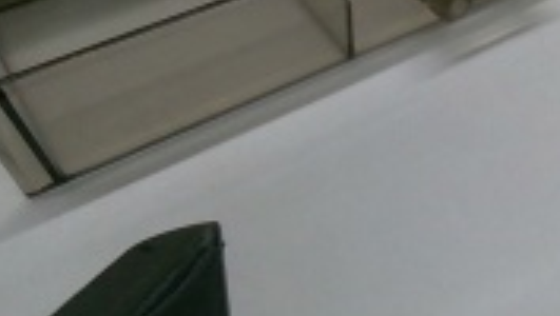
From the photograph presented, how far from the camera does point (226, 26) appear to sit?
151mm

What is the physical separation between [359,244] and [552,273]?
4.1 centimetres

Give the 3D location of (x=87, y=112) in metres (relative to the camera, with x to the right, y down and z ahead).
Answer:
(-0.037, -0.009, 0.150)

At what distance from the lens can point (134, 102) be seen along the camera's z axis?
0.15 meters

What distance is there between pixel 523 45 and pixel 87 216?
113 millimetres

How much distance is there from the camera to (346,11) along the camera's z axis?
0.537 ft

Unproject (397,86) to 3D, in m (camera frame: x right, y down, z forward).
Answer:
(0.029, -0.018, 0.171)

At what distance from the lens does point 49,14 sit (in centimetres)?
20.2

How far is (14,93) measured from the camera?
14.0 centimetres

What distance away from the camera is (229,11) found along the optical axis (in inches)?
5.83

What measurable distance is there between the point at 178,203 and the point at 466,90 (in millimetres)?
73

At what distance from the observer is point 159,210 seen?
15.6 cm

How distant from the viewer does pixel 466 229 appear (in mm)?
142

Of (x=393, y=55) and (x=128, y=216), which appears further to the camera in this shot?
(x=393, y=55)

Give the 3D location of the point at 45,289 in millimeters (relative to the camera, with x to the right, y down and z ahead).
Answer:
(-45, 26, 147)

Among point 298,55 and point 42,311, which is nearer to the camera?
point 42,311

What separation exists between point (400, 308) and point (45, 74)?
7.9cm

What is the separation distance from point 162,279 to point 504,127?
10.5 centimetres

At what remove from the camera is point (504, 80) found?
0.551 ft

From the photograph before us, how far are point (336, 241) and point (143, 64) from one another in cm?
5.2

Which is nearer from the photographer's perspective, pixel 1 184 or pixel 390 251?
pixel 390 251
